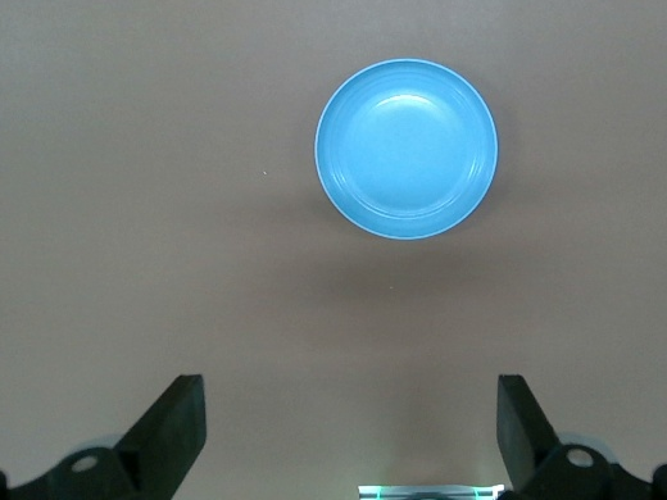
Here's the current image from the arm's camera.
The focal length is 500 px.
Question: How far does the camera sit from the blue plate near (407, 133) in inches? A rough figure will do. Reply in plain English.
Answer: The estimated depth of the blue plate near (407, 133) from the camera is 22 inches.

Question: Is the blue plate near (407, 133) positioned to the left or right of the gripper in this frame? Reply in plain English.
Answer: Horizontally, the blue plate near (407, 133) is offset from the gripper to the right.

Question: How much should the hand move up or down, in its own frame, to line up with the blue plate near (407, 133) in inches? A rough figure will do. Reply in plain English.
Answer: For the arm to point straight at the blue plate near (407, 133), its up/down shift in the gripper's own frame is 4 inches up.

